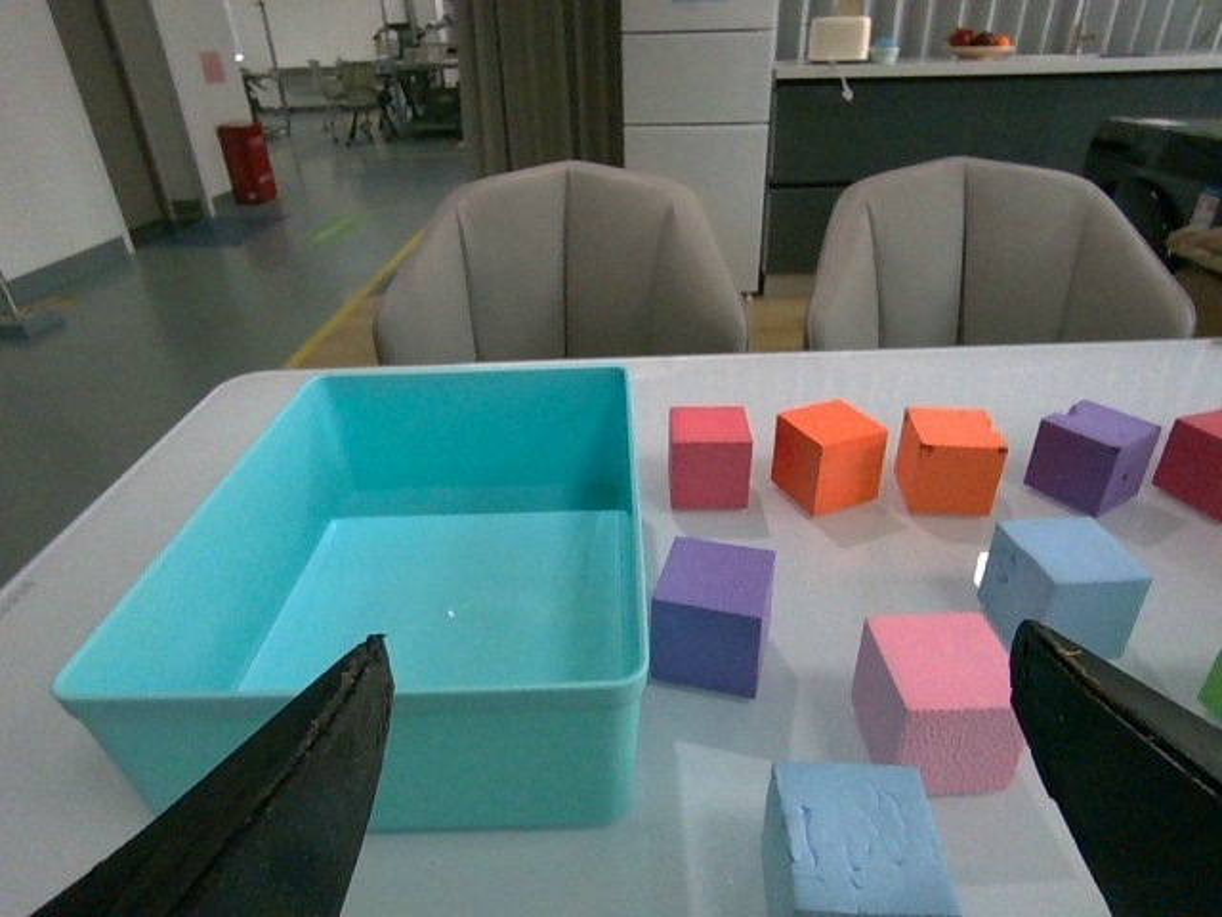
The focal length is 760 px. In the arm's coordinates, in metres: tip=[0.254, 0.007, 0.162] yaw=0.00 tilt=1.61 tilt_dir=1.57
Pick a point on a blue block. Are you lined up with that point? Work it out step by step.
Blue block: at (850, 831)
Spot straight below the gripper: below the image
Error right in the image: about 0.084 m
Error up in the image: about 0.104 m
Image right, in the arm's axes = (cos(yaw), sin(yaw)) = (cos(0.00), sin(0.00)) = (1.000, 0.000)
Image up, in the arm's axes = (-sin(yaw), cos(yaw)) = (0.000, 1.000)
Move = error right * image right + error up * image up = 0.084 * (1.000, 0.000) + 0.104 * (0.000, 1.000) = (0.084, 0.104) m
Target = tip + move = (0.254, 0.007) + (0.084, 0.104) = (0.338, 0.111) m
Distance to move = sqrt(0.084^2 + 0.104^2) = 0.134 m
Lined up (within 0.02 m)? 0.134 >= 0.02, so no
